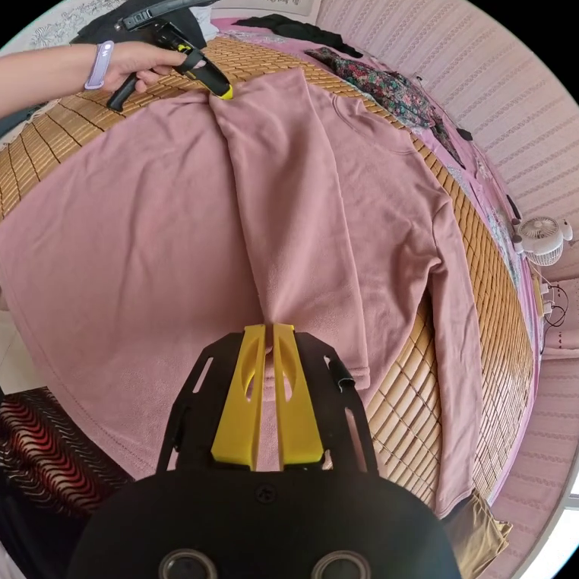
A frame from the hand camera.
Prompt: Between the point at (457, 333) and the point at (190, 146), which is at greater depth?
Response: the point at (457, 333)

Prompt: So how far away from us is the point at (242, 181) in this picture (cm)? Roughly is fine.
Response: approx. 22 centimeters

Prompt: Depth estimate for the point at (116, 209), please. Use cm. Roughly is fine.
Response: approx. 19 centimeters

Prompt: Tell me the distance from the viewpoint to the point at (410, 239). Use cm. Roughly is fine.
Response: approx. 29 centimeters

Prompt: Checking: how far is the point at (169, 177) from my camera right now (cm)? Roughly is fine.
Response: approx. 22 centimeters

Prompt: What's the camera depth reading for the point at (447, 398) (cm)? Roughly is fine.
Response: approx. 26 centimeters

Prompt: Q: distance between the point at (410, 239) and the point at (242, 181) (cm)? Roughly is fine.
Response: approx. 25 centimeters

